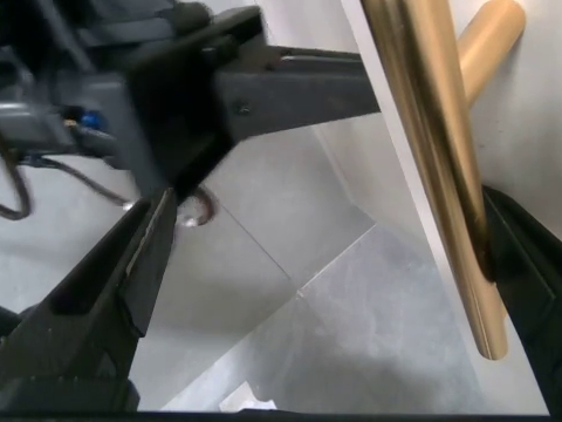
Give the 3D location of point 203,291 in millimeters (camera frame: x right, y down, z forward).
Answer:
(-153, 158, 767)

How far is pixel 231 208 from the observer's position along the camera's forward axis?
0.690m

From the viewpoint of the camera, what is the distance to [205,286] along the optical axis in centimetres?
76.1

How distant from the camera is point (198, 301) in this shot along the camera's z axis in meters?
0.775

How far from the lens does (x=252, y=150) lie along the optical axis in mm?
636

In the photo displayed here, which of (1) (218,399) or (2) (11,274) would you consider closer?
(2) (11,274)

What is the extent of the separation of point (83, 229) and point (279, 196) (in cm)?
32.6

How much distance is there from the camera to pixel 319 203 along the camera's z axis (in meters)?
0.765

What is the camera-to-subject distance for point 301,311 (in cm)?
86.2

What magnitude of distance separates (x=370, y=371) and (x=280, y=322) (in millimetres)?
234

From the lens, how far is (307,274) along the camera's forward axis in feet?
2.865

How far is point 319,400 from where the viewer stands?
744 millimetres

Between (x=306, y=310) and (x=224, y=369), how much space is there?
232 millimetres

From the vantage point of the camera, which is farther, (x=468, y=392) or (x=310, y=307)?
(x=310, y=307)

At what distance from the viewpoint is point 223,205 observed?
2.226 ft

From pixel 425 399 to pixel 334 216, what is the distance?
37.3cm

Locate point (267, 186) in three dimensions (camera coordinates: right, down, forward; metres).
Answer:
(-0.023, -0.043, 0.693)

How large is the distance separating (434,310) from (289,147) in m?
0.406

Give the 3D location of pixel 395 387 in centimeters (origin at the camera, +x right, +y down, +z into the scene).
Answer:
(20.5, 31.6, 68.2)

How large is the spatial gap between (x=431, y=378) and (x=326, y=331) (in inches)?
8.95
